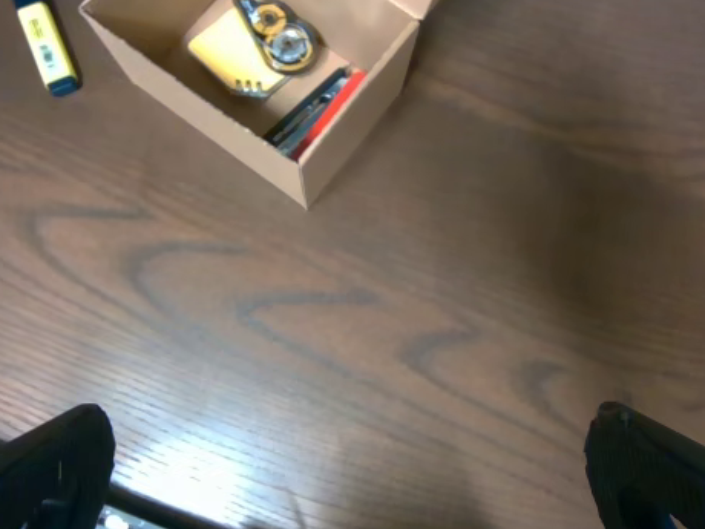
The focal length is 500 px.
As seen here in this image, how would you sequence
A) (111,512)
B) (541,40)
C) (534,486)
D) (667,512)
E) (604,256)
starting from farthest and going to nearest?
(541,40) > (604,256) > (534,486) > (111,512) > (667,512)

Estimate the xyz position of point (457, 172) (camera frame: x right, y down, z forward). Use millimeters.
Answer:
(89, -78, 423)

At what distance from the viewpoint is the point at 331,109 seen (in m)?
0.40

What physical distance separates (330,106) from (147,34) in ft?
0.52

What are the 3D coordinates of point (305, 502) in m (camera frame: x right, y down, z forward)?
(-0.035, 0.178, 0.372)

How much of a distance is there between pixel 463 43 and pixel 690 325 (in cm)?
30.6

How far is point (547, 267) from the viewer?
0.41 meters

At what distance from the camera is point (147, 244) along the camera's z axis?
39.9cm

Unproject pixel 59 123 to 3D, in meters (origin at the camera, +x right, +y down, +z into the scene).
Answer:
(-0.249, -0.120, 0.413)

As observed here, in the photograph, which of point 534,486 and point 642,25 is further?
point 642,25

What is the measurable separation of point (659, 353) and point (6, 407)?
51.5 centimetres

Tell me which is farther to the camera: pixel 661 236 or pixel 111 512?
pixel 661 236

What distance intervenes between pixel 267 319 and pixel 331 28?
24.3cm

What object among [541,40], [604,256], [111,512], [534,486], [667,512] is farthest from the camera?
[541,40]

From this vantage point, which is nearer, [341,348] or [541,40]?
[341,348]

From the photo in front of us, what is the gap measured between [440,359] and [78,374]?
0.28 metres

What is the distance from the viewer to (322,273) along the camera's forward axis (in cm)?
40.2

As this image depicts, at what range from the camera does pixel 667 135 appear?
43.8cm

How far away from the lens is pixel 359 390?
38.8 cm

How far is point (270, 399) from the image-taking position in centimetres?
38.3

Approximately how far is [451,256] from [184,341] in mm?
224

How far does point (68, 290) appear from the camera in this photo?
39.0 cm

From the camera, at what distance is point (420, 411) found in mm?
388
